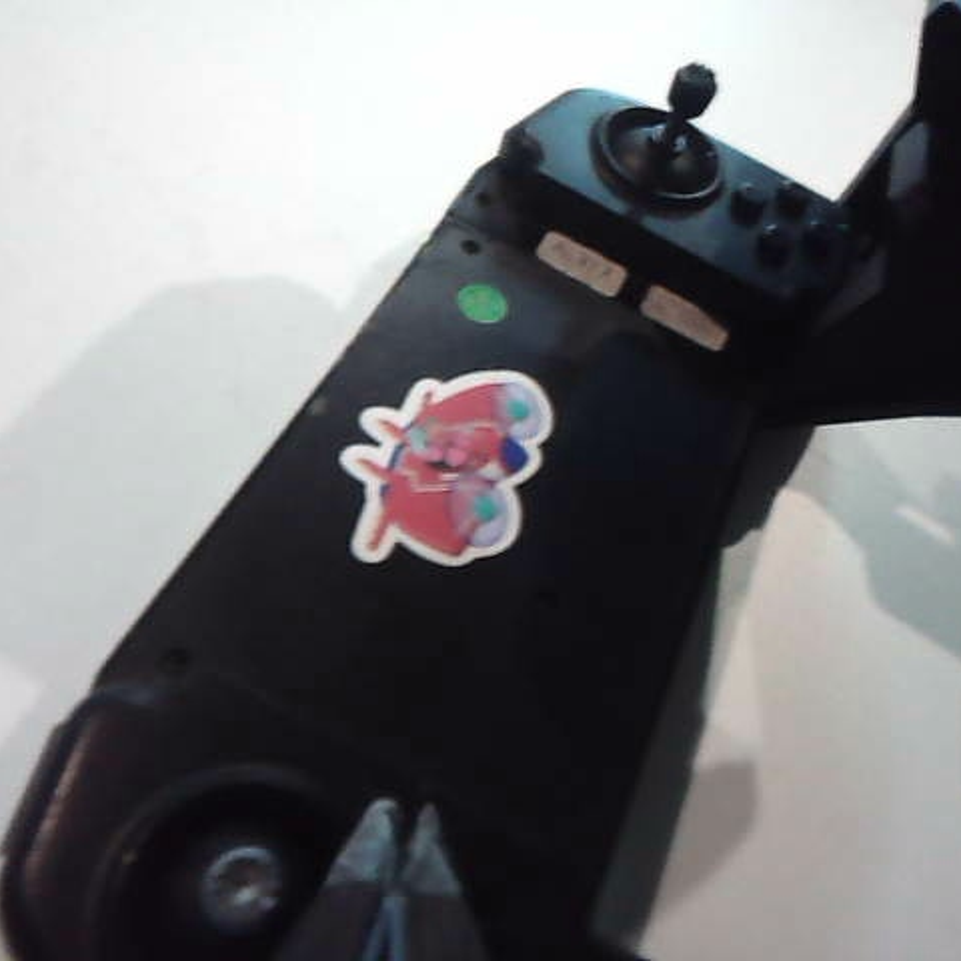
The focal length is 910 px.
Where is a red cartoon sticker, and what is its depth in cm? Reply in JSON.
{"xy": [447, 471], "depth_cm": 16.1}
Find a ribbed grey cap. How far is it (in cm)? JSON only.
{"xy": [691, 89], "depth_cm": 18.6}
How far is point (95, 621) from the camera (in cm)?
15.7
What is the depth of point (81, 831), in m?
0.11
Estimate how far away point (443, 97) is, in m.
0.25
